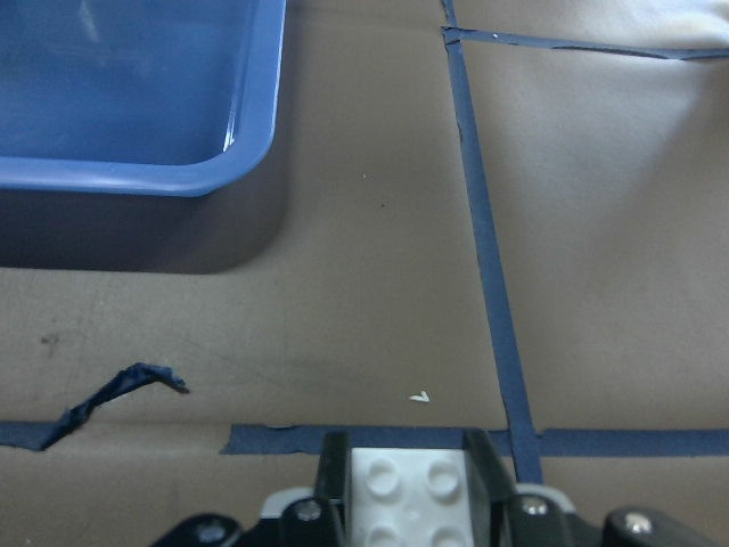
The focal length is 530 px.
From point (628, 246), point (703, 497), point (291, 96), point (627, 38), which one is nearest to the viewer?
point (703, 497)

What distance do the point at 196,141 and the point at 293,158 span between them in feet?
0.151

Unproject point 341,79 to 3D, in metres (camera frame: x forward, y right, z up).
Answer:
(0.287, -0.017, 0.104)

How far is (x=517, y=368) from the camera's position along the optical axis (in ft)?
0.675

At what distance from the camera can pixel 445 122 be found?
278 mm

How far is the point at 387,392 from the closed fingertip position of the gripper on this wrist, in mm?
38

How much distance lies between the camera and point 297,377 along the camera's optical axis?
19.4 cm

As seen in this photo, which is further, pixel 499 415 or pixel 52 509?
pixel 499 415

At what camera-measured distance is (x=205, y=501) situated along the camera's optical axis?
6.62 inches

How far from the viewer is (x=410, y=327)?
210mm

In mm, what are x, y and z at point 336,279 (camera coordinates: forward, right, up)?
(218, -15, -4)

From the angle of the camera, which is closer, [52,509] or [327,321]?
[52,509]

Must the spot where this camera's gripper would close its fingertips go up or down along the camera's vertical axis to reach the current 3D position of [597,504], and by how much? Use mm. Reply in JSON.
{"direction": "down", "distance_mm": 21}

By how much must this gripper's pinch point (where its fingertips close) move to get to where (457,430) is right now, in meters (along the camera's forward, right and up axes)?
(0.031, 0.020, 0.002)

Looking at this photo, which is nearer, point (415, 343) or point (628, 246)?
point (415, 343)

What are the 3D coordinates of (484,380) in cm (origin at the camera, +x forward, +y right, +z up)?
(20.2, 4.3, -4.2)

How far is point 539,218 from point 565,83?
108 mm

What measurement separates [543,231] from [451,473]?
139mm

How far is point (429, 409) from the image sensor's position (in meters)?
0.193

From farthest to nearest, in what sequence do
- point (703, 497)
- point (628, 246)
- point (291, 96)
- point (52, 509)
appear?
point (291, 96) > point (628, 246) > point (703, 497) > point (52, 509)

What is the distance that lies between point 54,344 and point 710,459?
0.245 m

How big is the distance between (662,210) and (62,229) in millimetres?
275

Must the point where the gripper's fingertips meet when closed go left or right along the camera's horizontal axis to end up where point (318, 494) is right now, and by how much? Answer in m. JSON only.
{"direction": "left", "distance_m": 0.023}

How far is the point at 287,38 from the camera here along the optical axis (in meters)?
0.302

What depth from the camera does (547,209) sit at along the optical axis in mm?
253

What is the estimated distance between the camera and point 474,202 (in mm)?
250

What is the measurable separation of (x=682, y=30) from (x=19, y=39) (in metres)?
0.407
